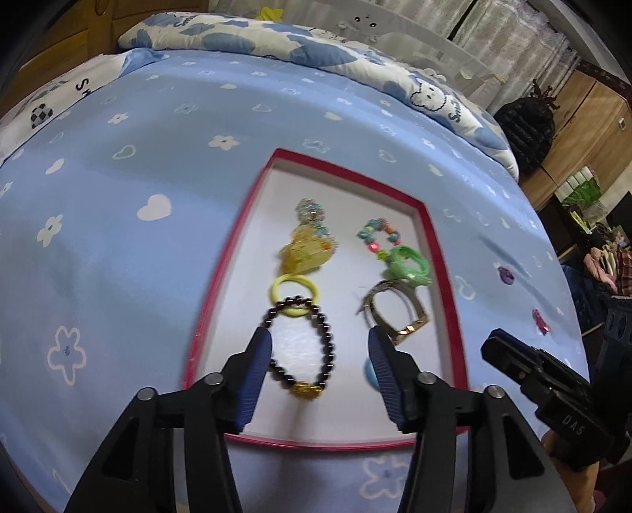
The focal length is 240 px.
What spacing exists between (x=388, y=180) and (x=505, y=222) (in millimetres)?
397

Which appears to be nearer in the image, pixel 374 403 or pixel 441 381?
pixel 441 381

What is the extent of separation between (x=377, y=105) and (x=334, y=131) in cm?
36.3

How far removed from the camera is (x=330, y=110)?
0.443 m

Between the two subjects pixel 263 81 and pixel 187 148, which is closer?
pixel 187 148

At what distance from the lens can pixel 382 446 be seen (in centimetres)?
12.5

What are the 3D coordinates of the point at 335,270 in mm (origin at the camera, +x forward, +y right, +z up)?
(224, 15, 0)

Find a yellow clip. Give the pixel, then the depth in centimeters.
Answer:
(304, 252), 19.2 centimeters

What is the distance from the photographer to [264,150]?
296mm

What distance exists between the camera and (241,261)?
0.195 m

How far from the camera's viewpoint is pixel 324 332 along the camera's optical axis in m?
0.182

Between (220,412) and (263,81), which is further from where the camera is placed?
(263,81)

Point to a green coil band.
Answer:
[407,264]

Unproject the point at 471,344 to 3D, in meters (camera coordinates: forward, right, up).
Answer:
(0.229, 0.172, -0.085)

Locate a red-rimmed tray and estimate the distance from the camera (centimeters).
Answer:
[434, 245], 26.9 centimeters

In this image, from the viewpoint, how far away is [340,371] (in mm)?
171

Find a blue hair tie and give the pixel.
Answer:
(369, 371)

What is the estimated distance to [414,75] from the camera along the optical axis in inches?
28.62

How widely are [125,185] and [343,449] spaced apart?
1.031ft

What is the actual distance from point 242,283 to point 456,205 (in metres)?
0.410

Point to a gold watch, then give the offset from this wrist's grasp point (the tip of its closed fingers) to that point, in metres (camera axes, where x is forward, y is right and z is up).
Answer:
[410,327], offset (0.058, 0.076, -0.013)

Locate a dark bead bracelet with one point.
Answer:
[330,337]

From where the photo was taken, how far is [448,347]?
0.671 feet
